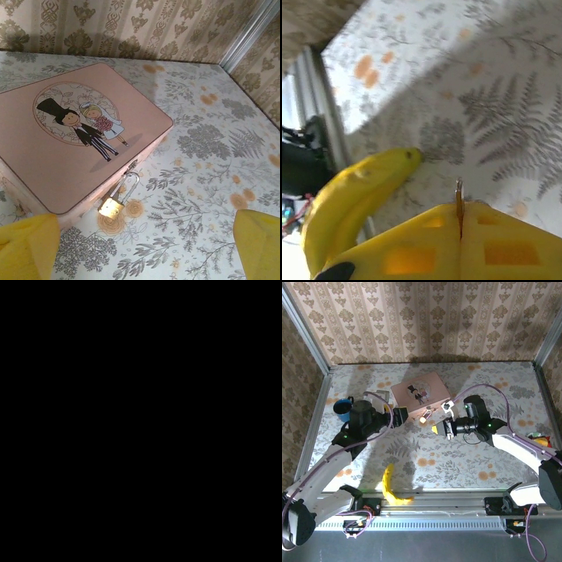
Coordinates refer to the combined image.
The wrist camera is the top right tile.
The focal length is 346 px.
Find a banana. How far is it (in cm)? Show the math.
Pixel: (360, 187)
Edge pixels: (306, 257), (391, 150)
Span in the image = √((391 − 306)² + (257 − 150)²) = 137 px
Physical span ≈ 13.1 cm
Depth = focal length × physical span / span in the image = 346 × 13.1 / 137 = 33.1 cm
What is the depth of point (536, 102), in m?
0.305
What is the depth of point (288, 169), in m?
0.411
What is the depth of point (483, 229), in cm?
7.5
